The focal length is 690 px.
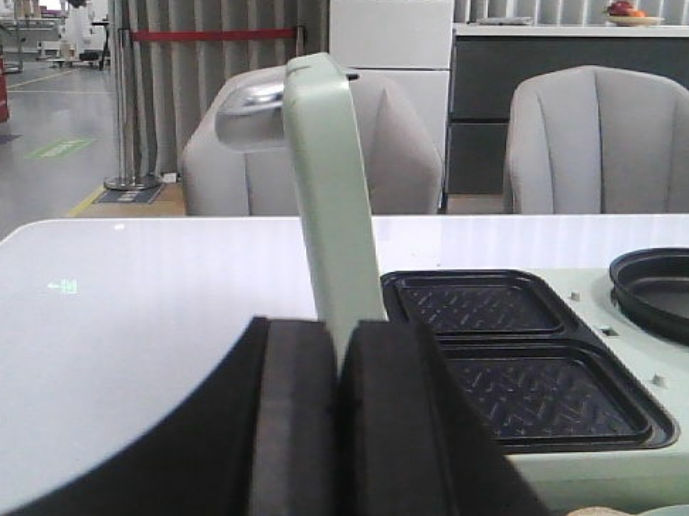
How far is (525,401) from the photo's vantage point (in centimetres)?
41.3

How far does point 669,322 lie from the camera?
0.475m

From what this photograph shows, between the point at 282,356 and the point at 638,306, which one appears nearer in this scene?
the point at 282,356

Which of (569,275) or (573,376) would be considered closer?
(573,376)

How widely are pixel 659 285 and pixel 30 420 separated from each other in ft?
1.608

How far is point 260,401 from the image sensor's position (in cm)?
9.3

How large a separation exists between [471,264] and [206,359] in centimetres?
33.2

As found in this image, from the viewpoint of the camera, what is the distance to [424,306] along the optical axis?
20.85 inches

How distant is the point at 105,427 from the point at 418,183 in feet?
2.944

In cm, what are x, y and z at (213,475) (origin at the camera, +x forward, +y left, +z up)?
(7.6, 1.4, -2.3)

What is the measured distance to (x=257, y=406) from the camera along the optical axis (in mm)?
92

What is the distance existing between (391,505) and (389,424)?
0.043ft

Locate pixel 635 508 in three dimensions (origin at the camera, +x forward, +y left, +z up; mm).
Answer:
(377, -153, -130)

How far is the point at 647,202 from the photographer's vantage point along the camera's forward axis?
1403mm

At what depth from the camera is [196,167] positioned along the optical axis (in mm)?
1251

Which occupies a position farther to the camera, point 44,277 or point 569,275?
point 44,277

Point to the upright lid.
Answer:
(331, 187)

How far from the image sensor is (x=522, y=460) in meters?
0.357
